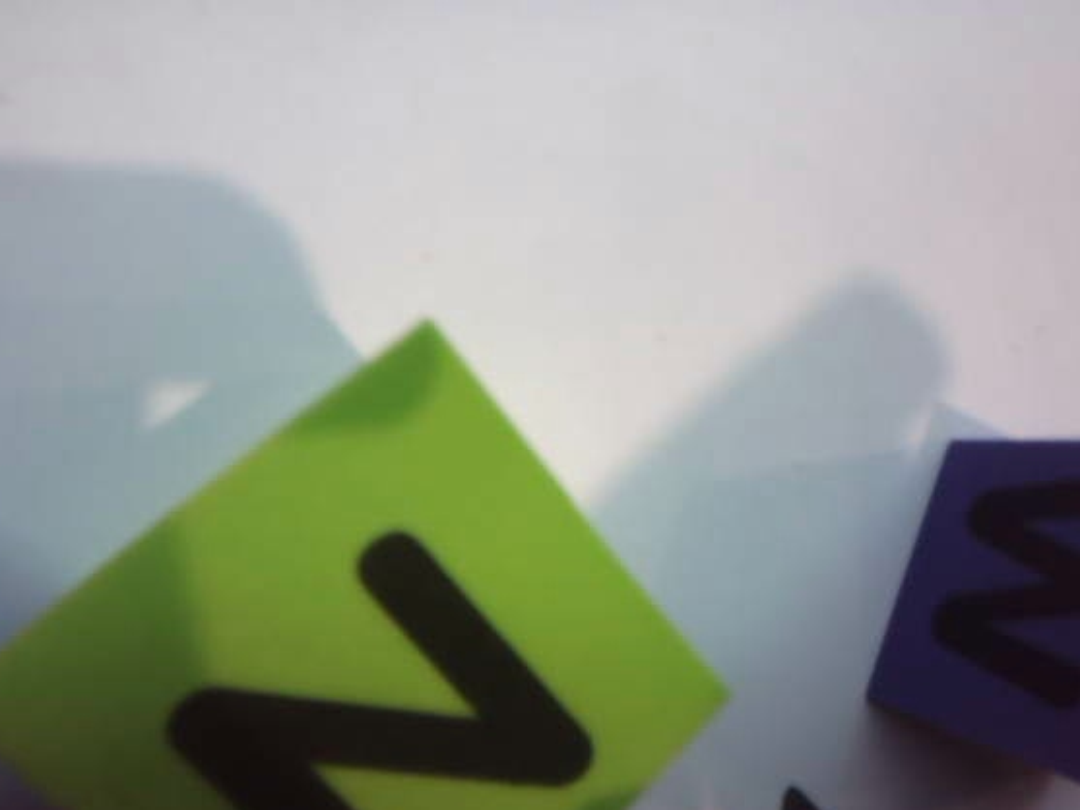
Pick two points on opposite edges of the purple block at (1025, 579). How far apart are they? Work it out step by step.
Real size: about 5.0 cm
Opposite edges: (1023, 757), (1027, 443)
Size in the image = sqrt((1027 - 1023)^2 + (757 - 443)^2) = 314 px
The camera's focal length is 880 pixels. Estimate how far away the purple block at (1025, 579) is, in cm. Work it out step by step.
Distance = focal length * real size / size in the image = 880 * 5.0 / 314 = 14.0 cm
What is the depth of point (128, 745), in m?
0.07
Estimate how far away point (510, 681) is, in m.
0.08
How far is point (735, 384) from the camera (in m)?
0.15
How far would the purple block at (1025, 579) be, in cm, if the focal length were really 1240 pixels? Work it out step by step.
Distance = focal length * real size / size in the image = 1240 * 5.0 / 314 = 19.7 cm
